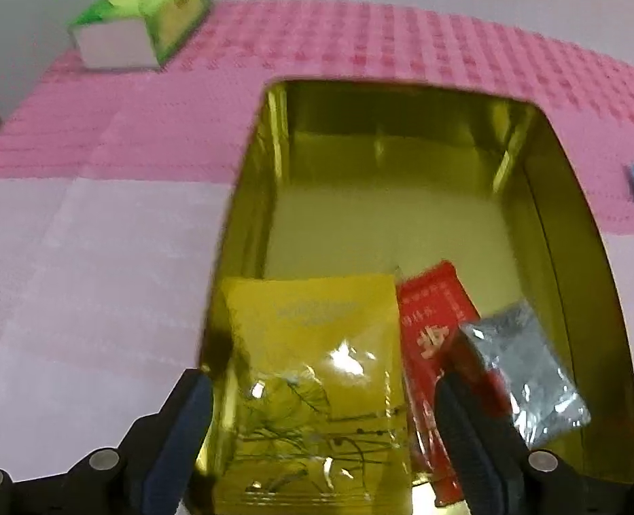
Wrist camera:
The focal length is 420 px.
(1) Need to know the nearer one: the gold tin at column 568, row 188 or the yellow packet at column 317, row 392.
Solution: The yellow packet
(2) How much distance lies between the yellow packet at column 317, row 392 and the gold tin at column 568, row 188, point to point, in centimeters? No need to be exact.
Solution: 17 centimetres
(3) What's the length of the vector from the spot at pixel column 530, row 62 to the spot at pixel column 268, row 446, in centimeters? No need to be exact.
Solution: 41 centimetres
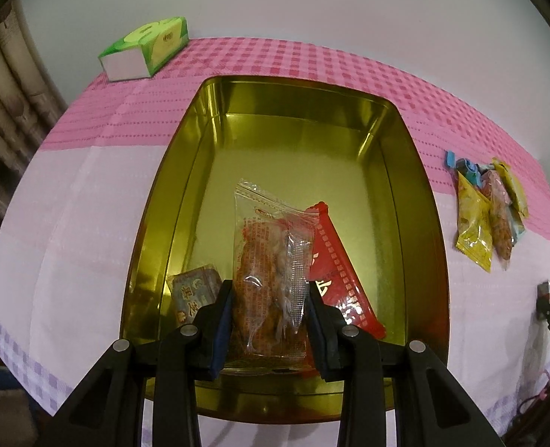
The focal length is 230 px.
(4) Need to know the nearer one: the spot at pixel column 194, row 82 or the gold tin at column 428, row 243.
Solution: The gold tin at column 428, row 243
(5) How much distance lies between the red packet at column 338, row 284 and the gold tin at column 428, row 243, point to point, in centimeters? No need to be exact.
Solution: 7 centimetres
(6) What's the length of the vector from the spot at pixel column 194, row 82 to the spot at pixel column 87, row 224, in centimeters? No need to be exact.
Solution: 21 centimetres
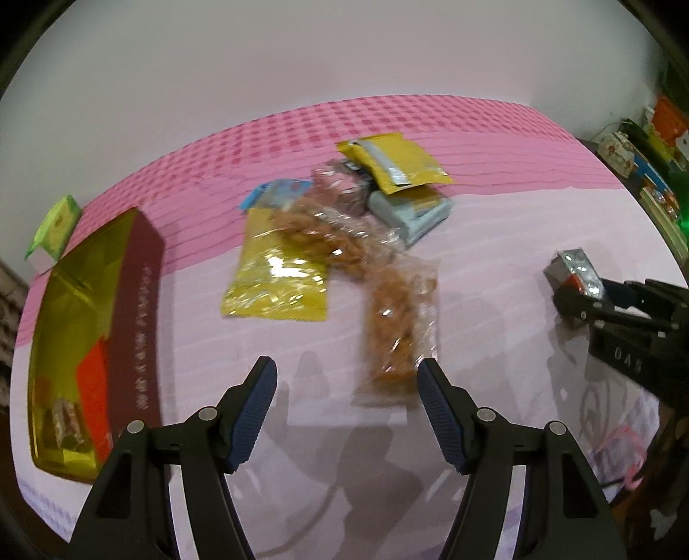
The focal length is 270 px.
(7) How much distance lies between the pale blue pack at column 414, row 211 and the yellow pouch at column 276, row 276, point to point, in centimeters? No need to be exact.
Solution: 11 centimetres
(8) What's the length of the vector from the spot at pixel column 466, row 353 to the spot at pixel column 285, row 444, in centimeters? No need to be exact.
Solution: 12 centimetres
